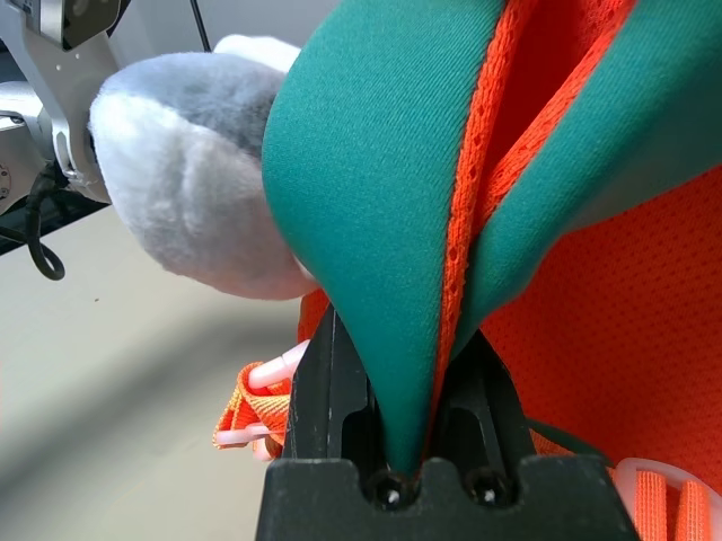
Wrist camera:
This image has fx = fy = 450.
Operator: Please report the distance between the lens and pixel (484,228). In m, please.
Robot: About 0.070 metres
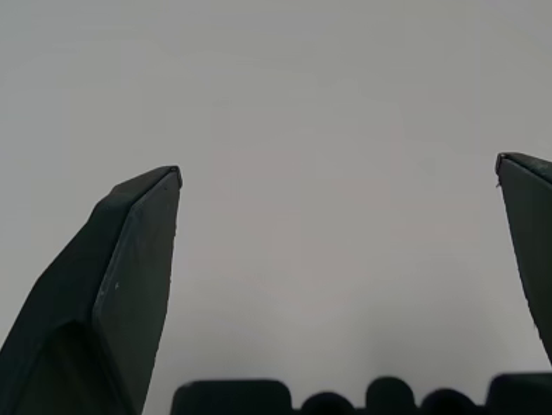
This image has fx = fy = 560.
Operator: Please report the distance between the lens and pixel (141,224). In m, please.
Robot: About 0.104 metres
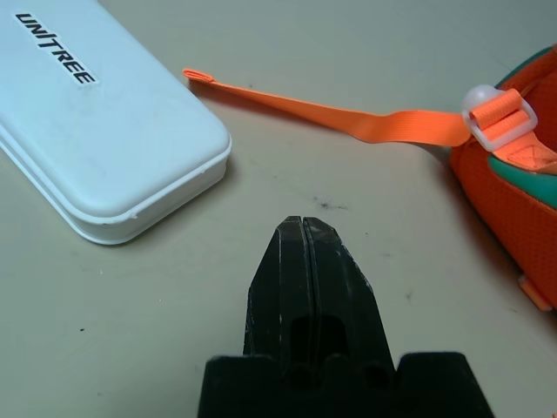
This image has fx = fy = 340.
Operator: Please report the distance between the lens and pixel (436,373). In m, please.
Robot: About 0.063 metres
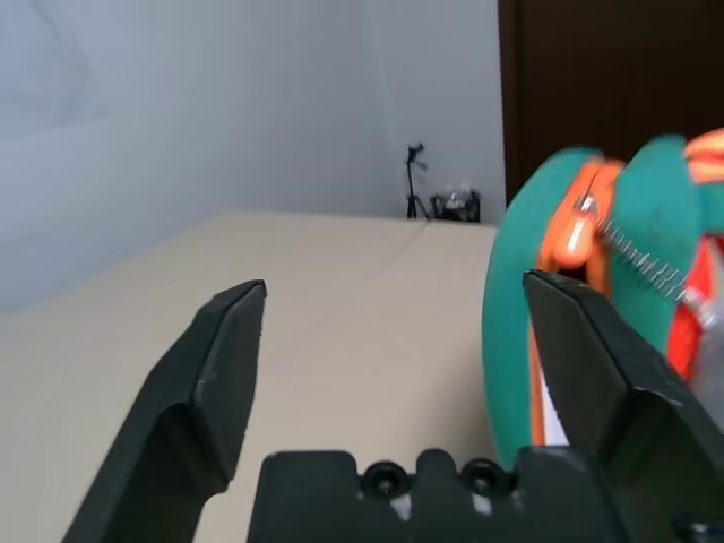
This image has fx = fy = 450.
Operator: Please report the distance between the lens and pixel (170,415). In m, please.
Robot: About 0.076 metres
